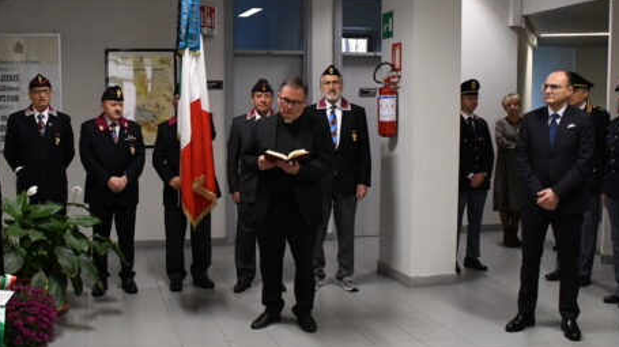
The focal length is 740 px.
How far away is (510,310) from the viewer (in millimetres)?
5096

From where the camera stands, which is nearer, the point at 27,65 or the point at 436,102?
the point at 436,102

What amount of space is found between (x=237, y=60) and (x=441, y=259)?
3.10 m

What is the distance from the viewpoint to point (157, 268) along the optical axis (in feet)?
20.6

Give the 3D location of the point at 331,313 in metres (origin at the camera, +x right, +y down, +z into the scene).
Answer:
(0.15, 0.95, 4.97)

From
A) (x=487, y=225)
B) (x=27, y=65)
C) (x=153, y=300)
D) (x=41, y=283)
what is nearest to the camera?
(x=41, y=283)

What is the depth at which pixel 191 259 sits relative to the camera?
669 cm

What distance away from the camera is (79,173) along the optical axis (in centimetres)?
706

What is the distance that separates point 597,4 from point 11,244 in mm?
5851

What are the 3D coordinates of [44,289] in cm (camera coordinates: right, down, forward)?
(-151, 66, 412)

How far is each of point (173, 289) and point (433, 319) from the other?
1.94 meters

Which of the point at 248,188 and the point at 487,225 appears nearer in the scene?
the point at 248,188

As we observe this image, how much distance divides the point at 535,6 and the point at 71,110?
196 inches

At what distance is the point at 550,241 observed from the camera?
7.71 metres

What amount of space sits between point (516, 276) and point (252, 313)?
2.40 m

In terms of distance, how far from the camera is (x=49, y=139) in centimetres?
534

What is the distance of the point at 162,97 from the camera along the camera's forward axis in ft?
23.7

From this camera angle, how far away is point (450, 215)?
5.84 m

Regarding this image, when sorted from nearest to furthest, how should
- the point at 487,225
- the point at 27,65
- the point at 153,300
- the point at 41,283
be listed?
the point at 41,283, the point at 153,300, the point at 27,65, the point at 487,225

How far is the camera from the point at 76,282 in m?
4.76

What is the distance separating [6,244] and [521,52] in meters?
6.10

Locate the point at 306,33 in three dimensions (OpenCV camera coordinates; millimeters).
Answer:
(-30, -1441, 7586)

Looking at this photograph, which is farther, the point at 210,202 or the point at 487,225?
the point at 487,225
